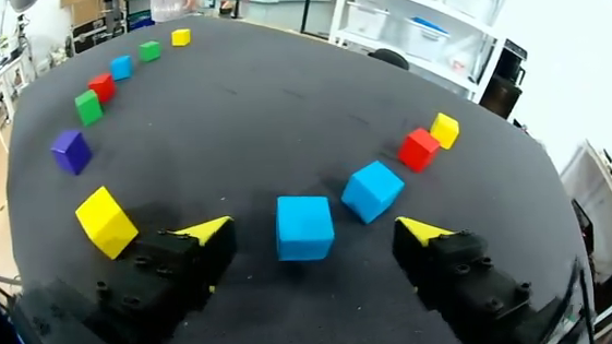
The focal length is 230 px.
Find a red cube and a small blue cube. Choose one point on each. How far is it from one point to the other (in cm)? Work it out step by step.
Red cube: at (420, 146), depth ≈ 20.7 cm
Small blue cube: at (372, 190), depth ≈ 14.9 cm
Difference in the image plane ≈ 6.6 cm
Depth difference = 20.7 - 14.9 = 5.8 cm
Distance = √(difference in the image plane² + depth difference²) = √(6.6² + 5.8²) = 8.8 cm
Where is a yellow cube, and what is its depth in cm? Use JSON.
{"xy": [444, 128], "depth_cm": 25.6}
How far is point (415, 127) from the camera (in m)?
0.289
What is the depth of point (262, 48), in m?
0.425
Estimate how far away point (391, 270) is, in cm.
13.2
